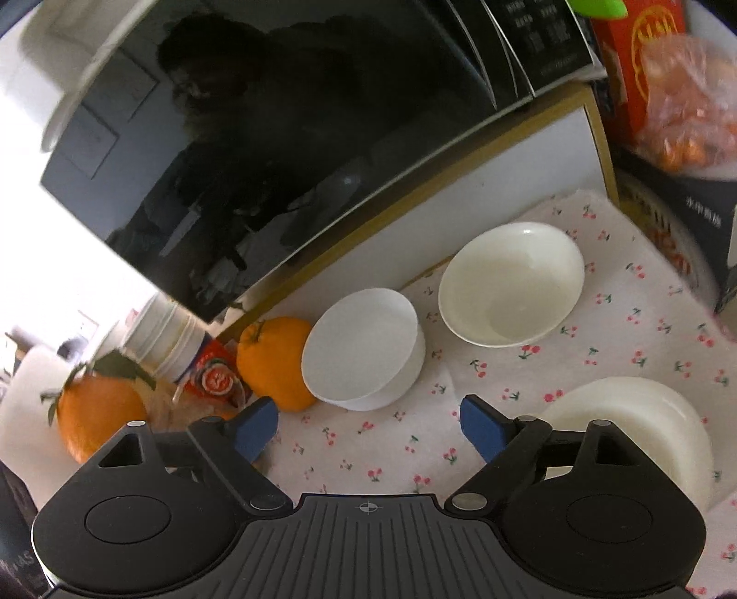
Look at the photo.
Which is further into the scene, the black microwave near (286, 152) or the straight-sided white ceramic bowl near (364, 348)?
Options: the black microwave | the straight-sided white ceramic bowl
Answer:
the straight-sided white ceramic bowl
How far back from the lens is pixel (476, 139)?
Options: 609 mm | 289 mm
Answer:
289 mm
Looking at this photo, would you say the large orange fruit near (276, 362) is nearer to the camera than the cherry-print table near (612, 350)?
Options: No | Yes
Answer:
No
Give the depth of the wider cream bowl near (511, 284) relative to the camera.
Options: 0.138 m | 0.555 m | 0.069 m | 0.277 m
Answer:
0.277 m
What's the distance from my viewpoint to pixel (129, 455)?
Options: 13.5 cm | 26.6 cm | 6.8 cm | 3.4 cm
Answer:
6.8 cm
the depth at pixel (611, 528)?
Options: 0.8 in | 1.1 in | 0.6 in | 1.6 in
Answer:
1.6 in
